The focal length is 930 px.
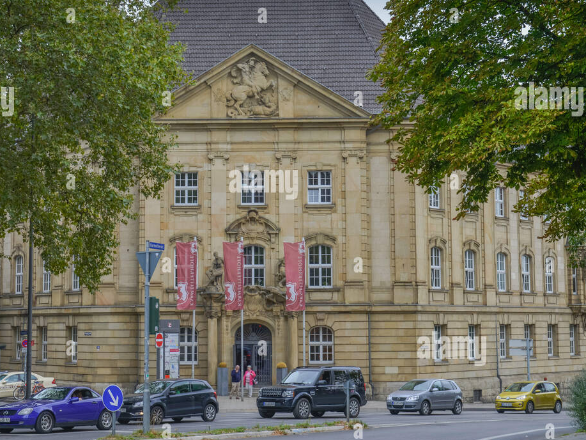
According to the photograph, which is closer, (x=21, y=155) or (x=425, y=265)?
(x=21, y=155)

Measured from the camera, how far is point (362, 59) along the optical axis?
48383 millimetres

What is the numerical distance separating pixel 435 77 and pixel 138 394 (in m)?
14.8

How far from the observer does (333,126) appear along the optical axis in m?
46.1

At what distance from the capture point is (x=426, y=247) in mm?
46722

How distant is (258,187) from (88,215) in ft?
61.6

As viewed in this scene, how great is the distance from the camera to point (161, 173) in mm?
29011

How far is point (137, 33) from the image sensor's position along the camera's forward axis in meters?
27.2

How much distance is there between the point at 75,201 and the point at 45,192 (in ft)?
5.40

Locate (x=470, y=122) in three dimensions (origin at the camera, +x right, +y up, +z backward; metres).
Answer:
(3.12, 1.72, -16.41)

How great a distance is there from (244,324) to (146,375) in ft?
84.2

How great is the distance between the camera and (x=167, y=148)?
2926 centimetres

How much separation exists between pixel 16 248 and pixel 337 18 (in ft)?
73.9

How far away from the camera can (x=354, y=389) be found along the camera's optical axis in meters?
29.5

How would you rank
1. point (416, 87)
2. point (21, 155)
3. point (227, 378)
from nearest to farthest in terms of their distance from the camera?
point (416, 87) < point (21, 155) < point (227, 378)

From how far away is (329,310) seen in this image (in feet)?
149

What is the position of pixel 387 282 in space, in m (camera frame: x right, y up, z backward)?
(4.68, -3.11, -46.02)

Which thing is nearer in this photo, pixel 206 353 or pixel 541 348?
pixel 206 353

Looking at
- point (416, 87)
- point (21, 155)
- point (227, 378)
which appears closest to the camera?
point (416, 87)

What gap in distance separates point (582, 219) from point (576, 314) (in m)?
39.3

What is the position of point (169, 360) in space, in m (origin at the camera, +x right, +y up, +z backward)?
(-5.34, -6.07, -39.97)

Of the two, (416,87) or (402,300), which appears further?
(402,300)

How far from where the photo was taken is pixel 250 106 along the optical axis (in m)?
46.1
